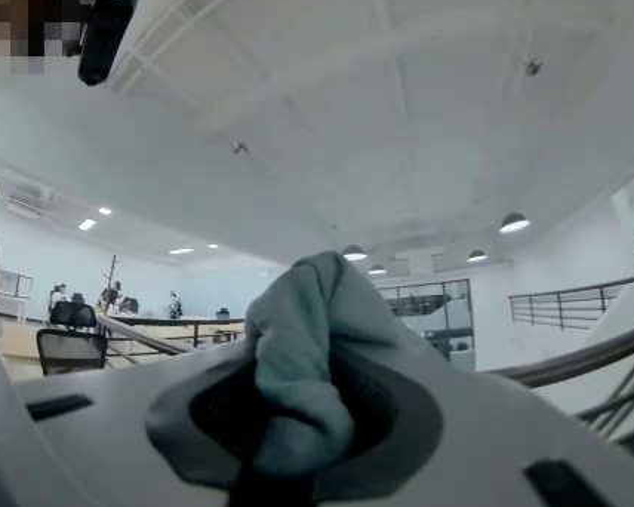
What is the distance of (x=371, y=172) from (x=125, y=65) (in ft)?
12.966

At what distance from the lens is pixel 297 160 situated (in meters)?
3.634

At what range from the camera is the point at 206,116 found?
246.4 centimetres

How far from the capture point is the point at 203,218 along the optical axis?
2.948 metres

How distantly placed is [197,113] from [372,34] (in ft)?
7.781

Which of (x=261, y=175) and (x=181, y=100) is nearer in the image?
(x=181, y=100)

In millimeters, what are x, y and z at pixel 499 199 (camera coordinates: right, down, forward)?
(4103, -1082, 4169)

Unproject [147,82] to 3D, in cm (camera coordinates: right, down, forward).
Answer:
(-196.8, -194.0, 172.5)

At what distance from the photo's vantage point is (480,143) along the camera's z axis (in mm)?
2979

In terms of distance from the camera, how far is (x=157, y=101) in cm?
207.6

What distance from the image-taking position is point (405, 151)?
340.3 cm

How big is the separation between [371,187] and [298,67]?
2.790 metres

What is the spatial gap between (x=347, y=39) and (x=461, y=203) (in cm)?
419.4

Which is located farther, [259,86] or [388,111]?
[388,111]

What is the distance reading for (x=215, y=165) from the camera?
119.38 inches

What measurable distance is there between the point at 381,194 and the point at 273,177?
89.50 inches

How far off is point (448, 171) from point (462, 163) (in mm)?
305

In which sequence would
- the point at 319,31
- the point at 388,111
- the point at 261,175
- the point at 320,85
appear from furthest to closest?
the point at 261,175 > the point at 388,111 > the point at 320,85 > the point at 319,31

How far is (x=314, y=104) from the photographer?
2.537 m

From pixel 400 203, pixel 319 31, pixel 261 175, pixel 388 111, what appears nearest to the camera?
pixel 319 31

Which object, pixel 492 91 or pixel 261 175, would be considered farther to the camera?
pixel 261 175

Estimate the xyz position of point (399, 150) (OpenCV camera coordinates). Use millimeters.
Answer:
(1390, -1674, 3370)

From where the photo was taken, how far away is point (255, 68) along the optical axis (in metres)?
1.908
